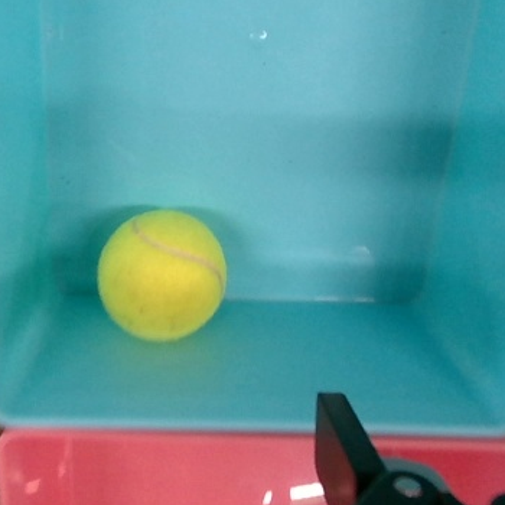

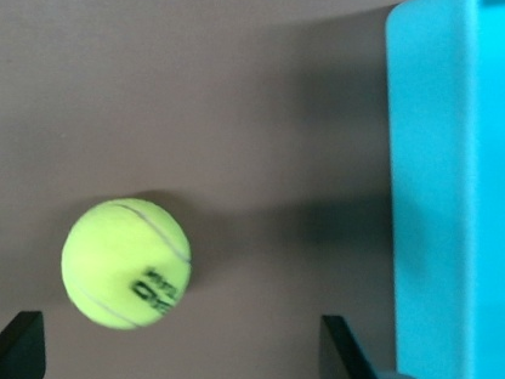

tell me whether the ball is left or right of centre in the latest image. left
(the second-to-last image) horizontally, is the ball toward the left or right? left
